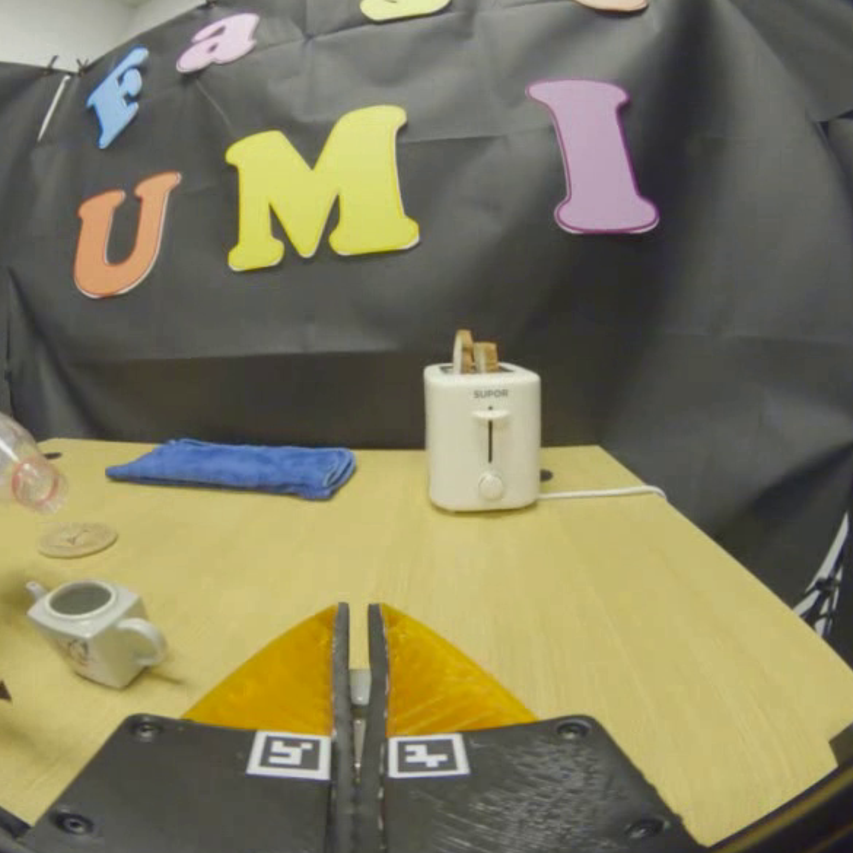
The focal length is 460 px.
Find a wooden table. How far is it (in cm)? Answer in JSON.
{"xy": [597, 600], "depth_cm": 27.6}
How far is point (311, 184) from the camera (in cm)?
68.2
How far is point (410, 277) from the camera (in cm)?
65.0
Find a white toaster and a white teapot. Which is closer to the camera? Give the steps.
White toaster: at (480, 433), depth ~ 44.5 cm
White teapot: at (92, 629), depth ~ 18.3 cm
Compare the depths: 18.3 < 44.5
Closer: white teapot
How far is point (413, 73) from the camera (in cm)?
58.3
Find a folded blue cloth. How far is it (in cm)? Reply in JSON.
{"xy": [234, 468], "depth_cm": 59.7}
